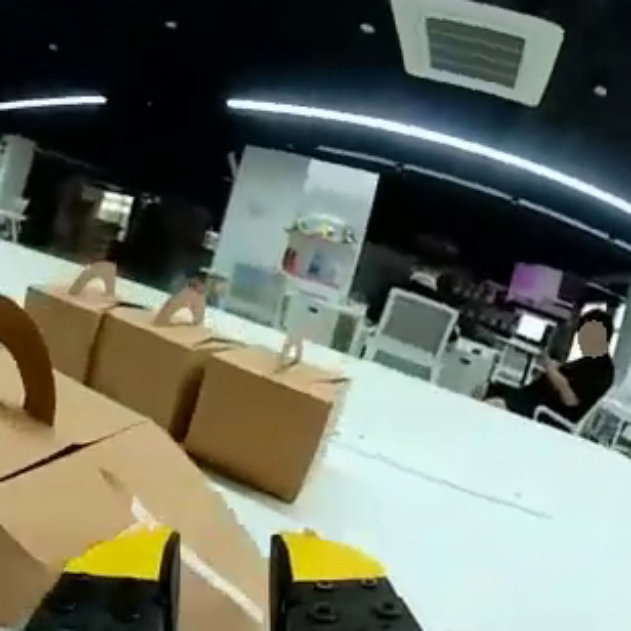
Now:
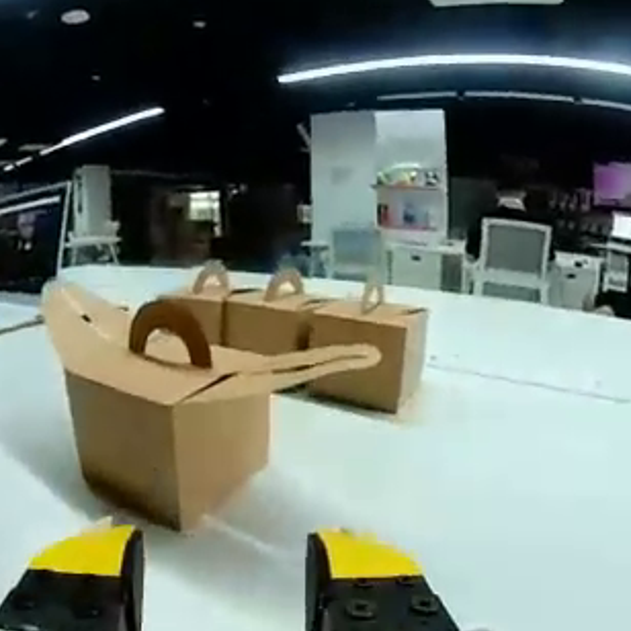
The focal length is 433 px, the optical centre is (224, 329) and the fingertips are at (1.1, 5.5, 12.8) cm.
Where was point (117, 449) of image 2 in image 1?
out of view
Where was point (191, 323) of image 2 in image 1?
[35, 343]
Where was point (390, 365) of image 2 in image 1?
[299, 445]
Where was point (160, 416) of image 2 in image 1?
out of view
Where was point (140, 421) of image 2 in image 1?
out of view
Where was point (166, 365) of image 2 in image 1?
out of view
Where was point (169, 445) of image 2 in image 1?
out of view
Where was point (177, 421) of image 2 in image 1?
out of view
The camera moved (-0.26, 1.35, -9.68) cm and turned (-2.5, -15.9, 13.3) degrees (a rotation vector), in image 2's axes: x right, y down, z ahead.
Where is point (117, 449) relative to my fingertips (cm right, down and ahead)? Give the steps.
Match in image 1: out of view, so can't triangulate
Depth by eye: about 23.7 cm
Right of the camera: about -6.1 cm
Down from the camera: about 6.9 cm
Offset = (right, down, depth) - fingertips = (-6.1, 6.9, 23.7) - (1.1, 5.5, 12.8) = (-7.2, 1.4, 10.9) cm
Would closing now pinch that exact spot? no
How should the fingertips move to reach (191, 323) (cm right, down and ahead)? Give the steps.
Match in image 1: (35, 343)
Lens distortion: too large to triangulate
Depth by eye: about 25.0 cm
Right of the camera = (x - centre x) * depth / focal length = (191 - 224) * 25.0 / 433 = -1.9 cm
Down from the camera = (y - centre y) * depth / focal length = (323 - 329) * 25.0 / 433 = -0.3 cm
Offset = (right, down, depth) - fingertips = (-1.9, -0.3, 25.0) - (1.1, 5.5, 12.8) = (-3.0, -5.8, 12.2) cm
Would closing now pinch that exact spot? no
